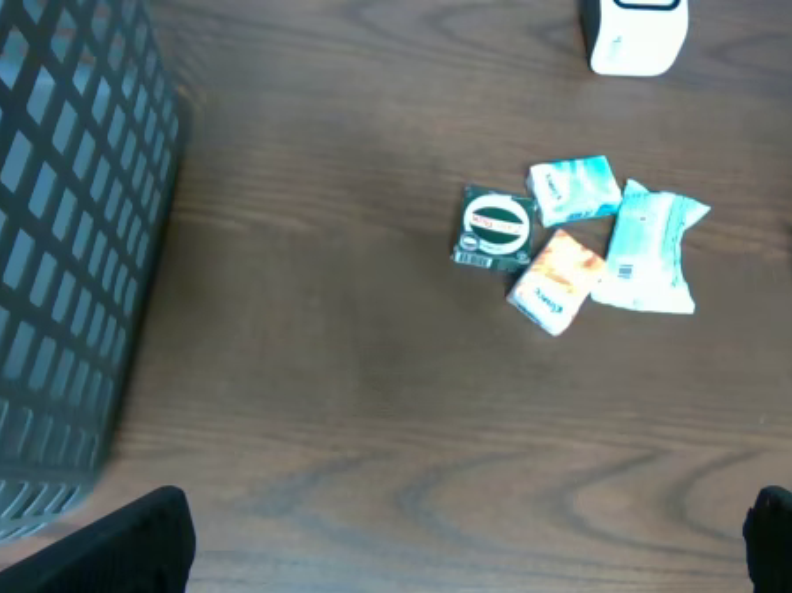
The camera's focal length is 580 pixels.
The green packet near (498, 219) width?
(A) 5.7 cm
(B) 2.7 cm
A
